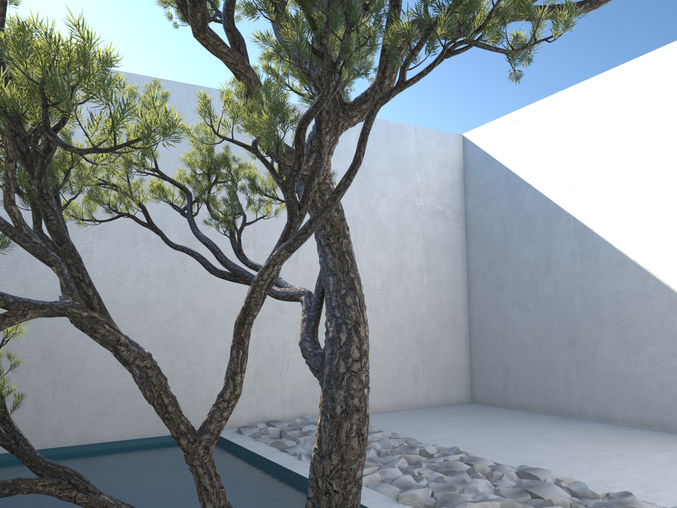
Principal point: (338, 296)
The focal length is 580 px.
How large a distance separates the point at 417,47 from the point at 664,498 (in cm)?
236

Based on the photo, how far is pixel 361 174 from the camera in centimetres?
542

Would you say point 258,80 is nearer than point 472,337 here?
Yes

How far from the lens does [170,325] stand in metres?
4.48

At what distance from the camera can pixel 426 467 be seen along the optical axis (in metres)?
3.23

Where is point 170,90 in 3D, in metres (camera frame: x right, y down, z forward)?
(-1.31, -1.61, 4.59)

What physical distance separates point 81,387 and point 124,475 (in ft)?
3.34

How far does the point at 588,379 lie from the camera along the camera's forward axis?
473cm

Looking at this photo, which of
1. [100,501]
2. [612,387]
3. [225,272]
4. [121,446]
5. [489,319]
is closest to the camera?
[100,501]

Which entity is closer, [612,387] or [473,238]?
[612,387]

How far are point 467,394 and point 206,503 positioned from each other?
465cm

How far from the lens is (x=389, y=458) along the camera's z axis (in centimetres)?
343

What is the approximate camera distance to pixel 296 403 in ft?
16.3

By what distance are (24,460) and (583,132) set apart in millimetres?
4626

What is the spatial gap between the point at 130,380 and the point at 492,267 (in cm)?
344

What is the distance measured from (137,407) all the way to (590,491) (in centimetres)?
313

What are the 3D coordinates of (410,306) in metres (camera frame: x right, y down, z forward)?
(0.69, 0.10, 5.61)

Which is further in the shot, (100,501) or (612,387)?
(612,387)

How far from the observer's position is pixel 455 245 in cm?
593

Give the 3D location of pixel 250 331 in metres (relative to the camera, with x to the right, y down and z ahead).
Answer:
(-0.24, 0.10, 1.60)

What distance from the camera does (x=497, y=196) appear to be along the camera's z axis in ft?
18.4

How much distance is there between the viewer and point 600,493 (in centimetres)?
261

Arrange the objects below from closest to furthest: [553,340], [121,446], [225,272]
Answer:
[225,272] < [121,446] < [553,340]
